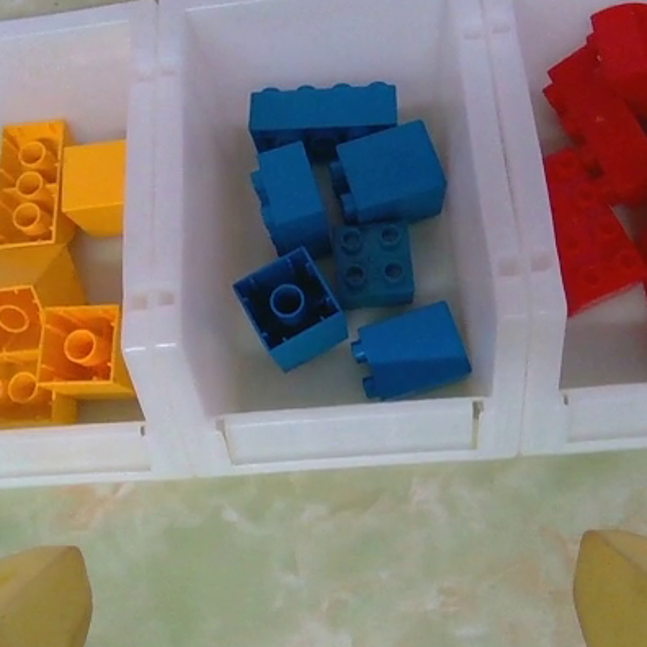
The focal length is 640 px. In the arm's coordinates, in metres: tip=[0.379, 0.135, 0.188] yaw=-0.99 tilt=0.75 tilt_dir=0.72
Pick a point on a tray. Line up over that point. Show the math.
Tray: pixel (164, 221)
Spot straight below the gripper: (385, 539)
Error right in the picture ≈ -0.066 m
Error up in the picture ≈ 0.107 m
Picture right, in the arm's axes = (cos(yaw), sin(yaw)) = (cos(-0.99), sin(-0.99)) = (0.549, -0.836)
Picture up, in the arm's axes = (-sin(yaw), cos(yaw)) = (0.836, 0.549)
Move = error right × picture right + error up × picture up = -0.066 × (0.549, -0.836) + 0.107 × (0.836, 0.549) = (0.053, 0.114) m
New position = tip + move = (0.379, 0.135) + (0.053, 0.114) = (0.432, 0.249) m
Distance to move = √(0.053² + 0.114²) = 0.126 m
Lined up before moving (within 0.02 m)? 0.126 ≥ 0.02, so no
